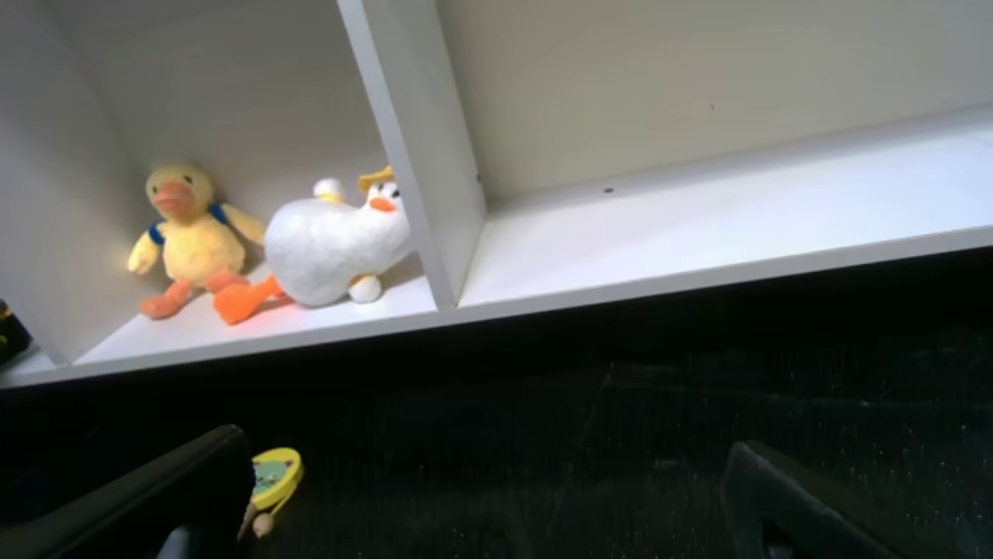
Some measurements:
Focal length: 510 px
| fingertip distance (the yellow duck plush at (194,241)) | 17.0 in |
| fingertip distance (the white goose plush at (335,243)) | 10.6 in |
